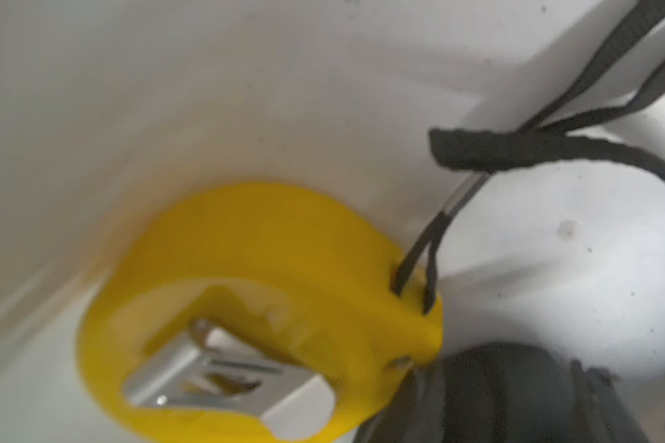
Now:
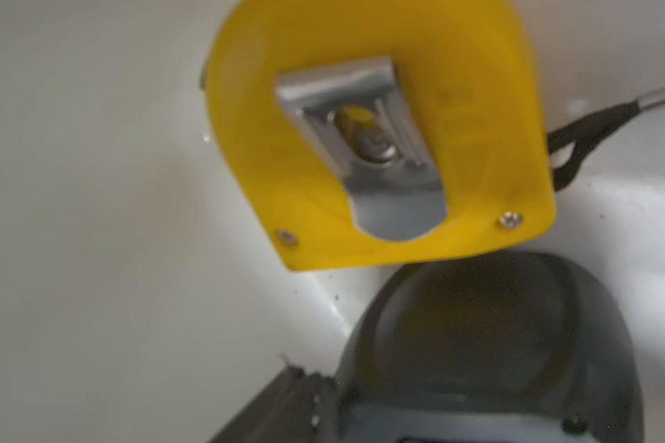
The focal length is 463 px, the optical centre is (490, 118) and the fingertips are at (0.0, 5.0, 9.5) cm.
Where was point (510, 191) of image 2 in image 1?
[372, 348]
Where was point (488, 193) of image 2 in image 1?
[358, 359]
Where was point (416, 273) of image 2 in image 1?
[369, 428]
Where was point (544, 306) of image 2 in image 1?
[477, 408]
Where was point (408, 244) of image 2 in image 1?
[327, 427]
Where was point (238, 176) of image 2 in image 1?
out of view
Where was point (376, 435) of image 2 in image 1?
out of view
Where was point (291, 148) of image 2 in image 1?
[182, 413]
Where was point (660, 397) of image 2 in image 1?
[649, 400]
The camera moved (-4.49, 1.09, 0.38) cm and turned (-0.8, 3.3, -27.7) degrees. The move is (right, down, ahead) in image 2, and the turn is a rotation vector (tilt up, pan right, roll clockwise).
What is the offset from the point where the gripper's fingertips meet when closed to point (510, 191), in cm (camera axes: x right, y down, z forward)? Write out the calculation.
In image 1: (372, 348)
Lens distortion: small
With the camera's turn undone = (372, 348) rotated by (0.8, -3.3, 27.7) degrees = (251, 257)
Shift in x = 251 - 510 = -259 px
Pixels from centre = 251 - 490 = -239 px
Depth = (focal length * move right - pixels from centre * move ahead) / shift = (463 * (-4.49) - (-239) * 0.38) / (-259) = (-2078.87 - (-90.82)) / (-259) = -1988.05 / (-259) = 7.7 cm
Right of the camera = (x - centre x) * depth / focal length = (510 - 490) * 7.7 / 463 = 0.3 cm
Down from the camera = (y - centre y) * depth / focal length = (191 - 118) * 7.7 / 463 = 1.2 cm
Offset = (right, down, depth) - fingertips = (0.3, 1.2, 7.7) - (0.0, 5.0, 9.5) = (0.3, -3.8, -1.8) cm
Would closing now pinch that exact spot? no
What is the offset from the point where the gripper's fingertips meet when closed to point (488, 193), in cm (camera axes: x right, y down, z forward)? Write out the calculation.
In image 1: (358, 359)
Lens distortion: small
With the camera's turn undone = (358, 359) rotated by (0.8, -3.3, 27.7) degrees = (232, 260)
Shift in x = 232 - 488 = -256 px
Pixels from centre = 232 - 490 = -258 px
Depth = (focal length * move right - pixels from centre * move ahead) / shift = (463 * (-4.49) - (-258) * 0.38) / (-256) = (-2078.87 - (-98.04)) / (-256) = -1980.83 / (-256) = 7.7 cm
Right of the camera = (x - centre x) * depth / focal length = (488 - 490) * 7.7 / 463 = 0.0 cm
Down from the camera = (y - centre y) * depth / focal length = (193 - 118) * 7.7 / 463 = 1.2 cm
Offset = (right, down, depth) - fingertips = (0.0, 1.2, 7.7) - (0.0, 5.0, 9.5) = (0.0, -3.8, -1.8) cm
Would closing now pinch that exact spot? no
